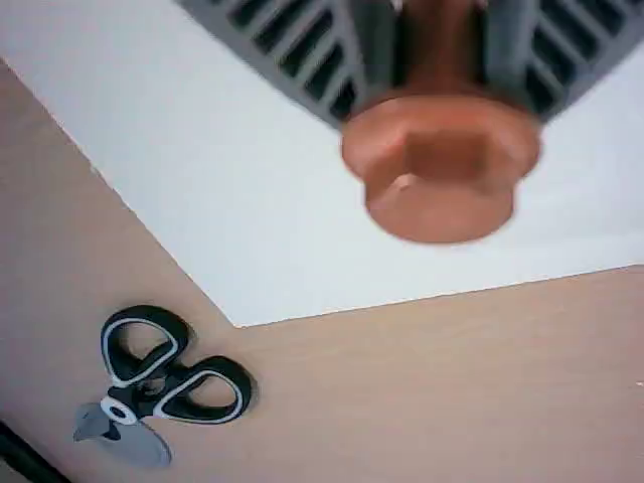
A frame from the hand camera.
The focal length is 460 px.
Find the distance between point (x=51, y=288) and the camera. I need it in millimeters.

258

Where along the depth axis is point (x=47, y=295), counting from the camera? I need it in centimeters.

26.2

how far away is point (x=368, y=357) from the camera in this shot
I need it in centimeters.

24.0

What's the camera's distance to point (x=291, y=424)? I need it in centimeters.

28.0

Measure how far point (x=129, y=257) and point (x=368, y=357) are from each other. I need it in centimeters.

13.4

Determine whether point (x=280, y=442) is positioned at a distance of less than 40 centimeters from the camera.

Yes

